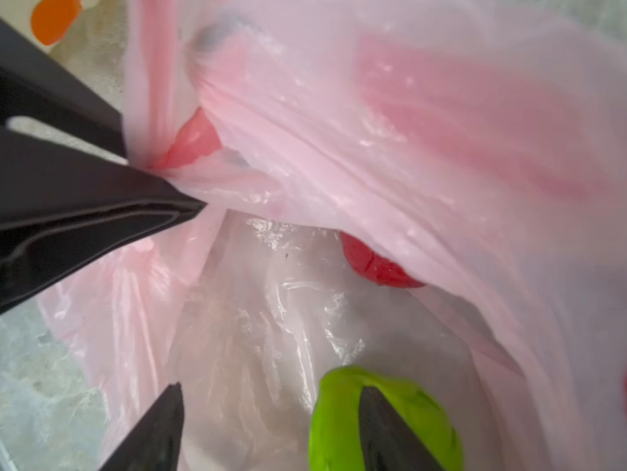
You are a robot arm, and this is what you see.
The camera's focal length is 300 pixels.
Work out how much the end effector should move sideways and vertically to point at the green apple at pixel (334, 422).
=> 3 centimetres to the right; 5 centimetres down
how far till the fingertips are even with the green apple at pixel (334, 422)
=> 3 centimetres
